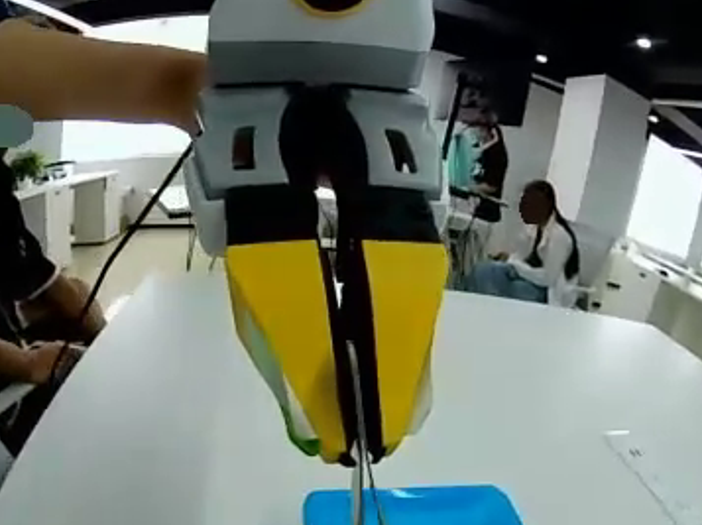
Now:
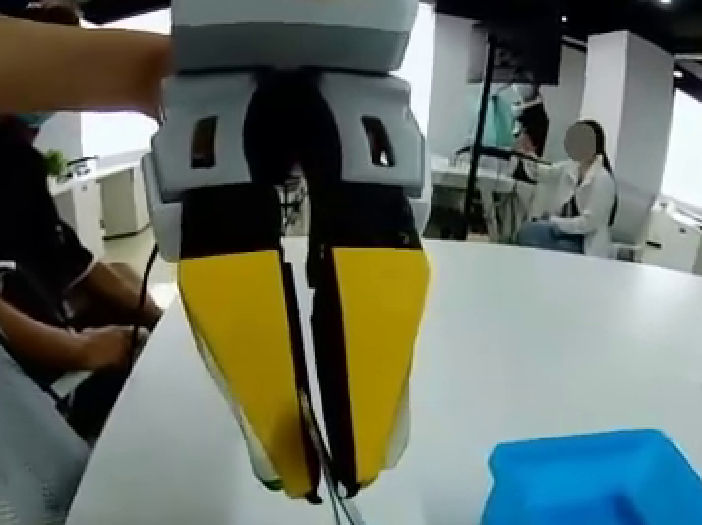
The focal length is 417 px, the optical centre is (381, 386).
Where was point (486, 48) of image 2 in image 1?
[455, 87]
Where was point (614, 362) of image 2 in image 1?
[505, 413]
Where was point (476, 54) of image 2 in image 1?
[445, 92]
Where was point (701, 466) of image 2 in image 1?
[573, 521]
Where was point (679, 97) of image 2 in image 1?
[652, 142]
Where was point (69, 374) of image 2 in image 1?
[14, 386]
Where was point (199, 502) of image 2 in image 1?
[88, 514]
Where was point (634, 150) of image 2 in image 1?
[600, 193]
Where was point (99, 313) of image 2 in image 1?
[52, 325]
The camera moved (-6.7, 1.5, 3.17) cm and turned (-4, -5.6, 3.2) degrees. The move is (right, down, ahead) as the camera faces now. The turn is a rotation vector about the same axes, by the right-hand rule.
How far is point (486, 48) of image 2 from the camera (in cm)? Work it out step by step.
Match in image 1: (455, 87)
Lens distortion: too large to triangulate
Estimated depth ≈ 136.2 cm
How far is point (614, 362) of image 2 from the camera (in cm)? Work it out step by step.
Match in image 1: (505, 413)
Lens distortion: too large to triangulate
Estimated depth ≈ 38.1 cm
